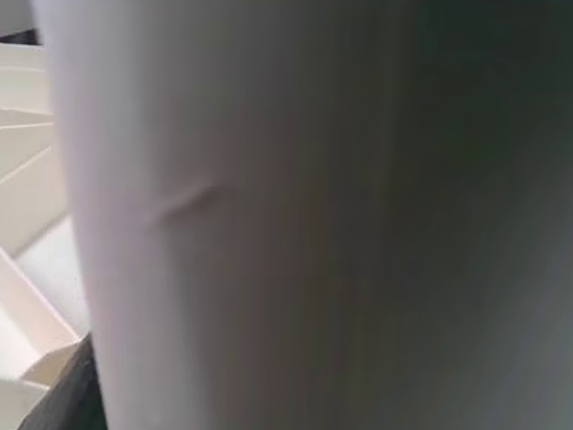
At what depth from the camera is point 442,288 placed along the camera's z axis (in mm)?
50

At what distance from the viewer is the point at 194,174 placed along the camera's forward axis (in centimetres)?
4.8

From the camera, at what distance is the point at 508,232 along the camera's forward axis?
0.162 feet

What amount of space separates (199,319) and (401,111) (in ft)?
0.082

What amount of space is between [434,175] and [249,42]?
0.017m

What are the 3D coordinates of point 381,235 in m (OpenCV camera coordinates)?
(0.008, 0.002, 0.047)

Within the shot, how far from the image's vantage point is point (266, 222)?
47 millimetres

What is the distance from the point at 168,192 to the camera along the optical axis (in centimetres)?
4.9

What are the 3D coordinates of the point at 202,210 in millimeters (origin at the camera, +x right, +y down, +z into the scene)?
(-7, 0, 49)

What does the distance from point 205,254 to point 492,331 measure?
2.7 cm

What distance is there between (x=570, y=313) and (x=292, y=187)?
3.0 centimetres

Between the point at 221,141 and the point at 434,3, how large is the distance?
18 millimetres

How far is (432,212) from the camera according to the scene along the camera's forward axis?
4.7cm

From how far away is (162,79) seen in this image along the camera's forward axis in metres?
0.047

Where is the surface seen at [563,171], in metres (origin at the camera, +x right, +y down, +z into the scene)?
(0.022, -0.003, 0.049)

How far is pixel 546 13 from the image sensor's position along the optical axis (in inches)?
1.72

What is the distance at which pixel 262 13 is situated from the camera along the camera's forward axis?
0.043 metres
